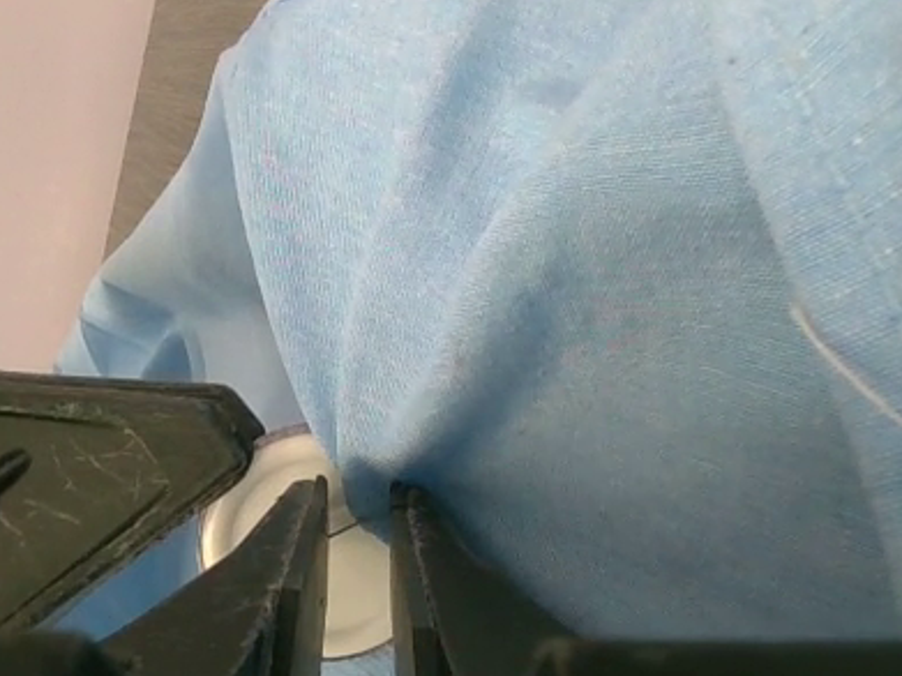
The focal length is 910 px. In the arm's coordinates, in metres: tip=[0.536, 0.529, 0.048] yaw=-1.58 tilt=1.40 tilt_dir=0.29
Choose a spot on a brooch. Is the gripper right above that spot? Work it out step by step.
Brooch: at (361, 589)
Going straight down, the gripper lands at: (353, 502)
Gap right in the image ≈ -0.002 m
Gap up in the image ≈ -0.014 m
Image right, in the arm's axes = (cos(yaw), sin(yaw)) = (cos(-1.58), sin(-1.58)) = (-0.009, -1.000)
Image up, in the arm's axes = (-sin(yaw), cos(yaw)) = (1.000, -0.009)
Move = gap right × image right + gap up × image up = -0.002 × (-0.009, -1.000) + (-0.014) × (1.000, -0.009) = (-0.014, 0.002) m
Target = tip + move = (0.536, 0.529) + (-0.014, 0.002) = (0.522, 0.531) m
Length of the move = √((-0.014)² + 0.002²) = 0.014 m
Lined up (within 0.02 m)? 0.014 < 0.02, so yes
